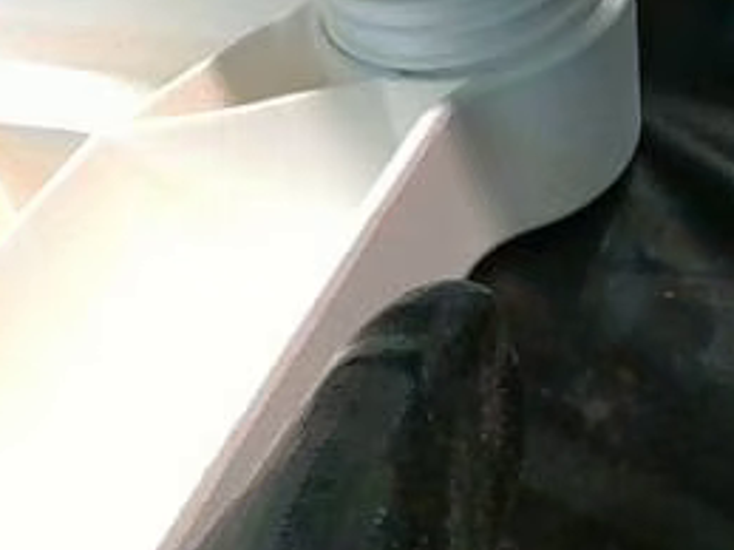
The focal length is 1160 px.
**Say the depth of the point at (463, 146). No need to be exact.**
I'd estimate 183 mm.

**Compute the depth of the point at (588, 381) in camera coordinates. No need to be exact.**
Looks like 185 mm.

**Of the point at (392, 463) and the point at (698, 438), which has the smaller depth?**
The point at (392, 463).

